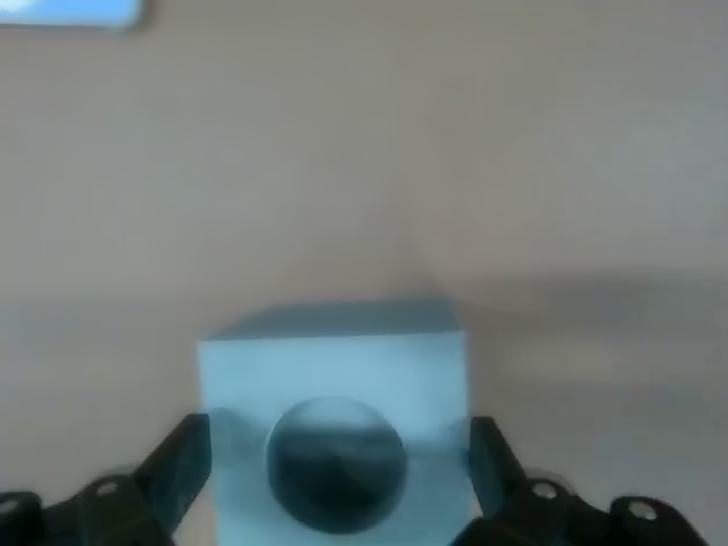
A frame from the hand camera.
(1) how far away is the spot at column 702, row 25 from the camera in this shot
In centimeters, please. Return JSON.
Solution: {"answer_cm": 19.7}
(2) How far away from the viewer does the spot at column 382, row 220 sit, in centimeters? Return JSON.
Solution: {"answer_cm": 21.8}
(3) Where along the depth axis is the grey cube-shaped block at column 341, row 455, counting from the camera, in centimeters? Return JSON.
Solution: {"answer_cm": 15.9}
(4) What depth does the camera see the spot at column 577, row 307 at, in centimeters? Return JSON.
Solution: {"answer_cm": 21.3}
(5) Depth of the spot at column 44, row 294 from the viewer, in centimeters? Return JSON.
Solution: {"answer_cm": 23.7}
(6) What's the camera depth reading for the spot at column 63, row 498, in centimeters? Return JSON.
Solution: {"answer_cm": 24.8}
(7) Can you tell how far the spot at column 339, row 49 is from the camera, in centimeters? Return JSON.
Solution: {"answer_cm": 21.2}
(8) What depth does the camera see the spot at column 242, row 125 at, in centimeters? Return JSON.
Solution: {"answer_cm": 21.9}
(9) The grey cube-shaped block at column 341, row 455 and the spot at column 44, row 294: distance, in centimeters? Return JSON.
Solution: {"answer_cm": 19.1}
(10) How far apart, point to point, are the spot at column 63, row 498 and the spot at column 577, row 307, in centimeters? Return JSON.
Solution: {"answer_cm": 29.8}
